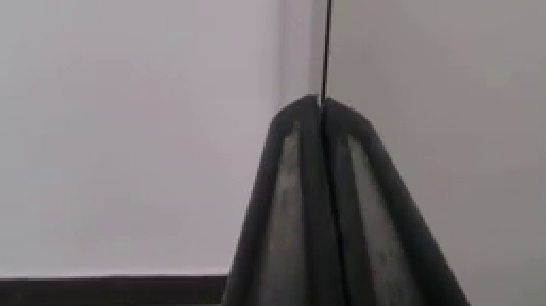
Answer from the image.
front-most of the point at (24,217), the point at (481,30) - The point at (481,30)
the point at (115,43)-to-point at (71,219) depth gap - 19.9 cm
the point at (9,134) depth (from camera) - 91.1 cm
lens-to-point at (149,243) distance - 107.4 cm
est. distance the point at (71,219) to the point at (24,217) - 6.8 cm
